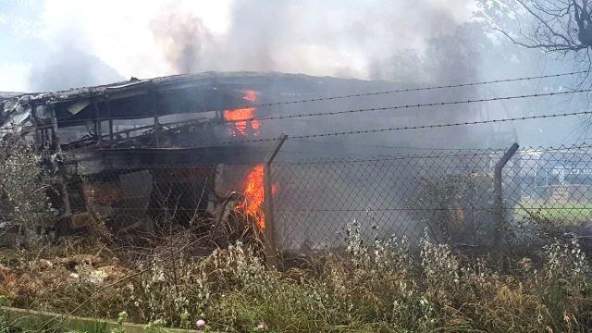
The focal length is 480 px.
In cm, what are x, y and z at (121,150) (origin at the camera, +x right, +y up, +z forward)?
(-309, 29, 852)

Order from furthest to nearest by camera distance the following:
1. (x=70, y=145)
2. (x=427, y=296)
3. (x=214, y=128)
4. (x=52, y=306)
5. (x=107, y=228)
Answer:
(x=214, y=128), (x=70, y=145), (x=107, y=228), (x=52, y=306), (x=427, y=296)

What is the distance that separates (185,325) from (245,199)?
2419 mm

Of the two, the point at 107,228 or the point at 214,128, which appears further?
the point at 214,128

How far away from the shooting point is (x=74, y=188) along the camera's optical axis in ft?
27.5

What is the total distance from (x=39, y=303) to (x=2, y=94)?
866 centimetres

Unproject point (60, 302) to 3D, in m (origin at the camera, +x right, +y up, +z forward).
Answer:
(-2.27, -1.32, 4.63)

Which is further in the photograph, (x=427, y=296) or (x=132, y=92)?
(x=132, y=92)

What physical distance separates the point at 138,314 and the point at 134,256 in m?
1.67

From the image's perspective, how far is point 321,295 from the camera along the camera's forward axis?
4059 millimetres

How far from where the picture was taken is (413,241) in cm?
702

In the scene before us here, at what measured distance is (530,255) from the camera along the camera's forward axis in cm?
538

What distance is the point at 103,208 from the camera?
8.34m

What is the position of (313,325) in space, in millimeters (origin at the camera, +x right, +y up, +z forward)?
(138, -1277, 3865)

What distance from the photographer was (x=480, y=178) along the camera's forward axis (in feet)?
25.0

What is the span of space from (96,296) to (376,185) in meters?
7.13

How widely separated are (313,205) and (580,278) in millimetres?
6073

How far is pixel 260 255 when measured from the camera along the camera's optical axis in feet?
17.4

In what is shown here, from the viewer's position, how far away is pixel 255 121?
492 inches

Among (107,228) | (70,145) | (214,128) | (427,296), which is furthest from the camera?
(214,128)

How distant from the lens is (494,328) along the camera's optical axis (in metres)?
3.63

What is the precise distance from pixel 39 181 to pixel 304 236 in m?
3.98

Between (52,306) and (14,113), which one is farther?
(14,113)
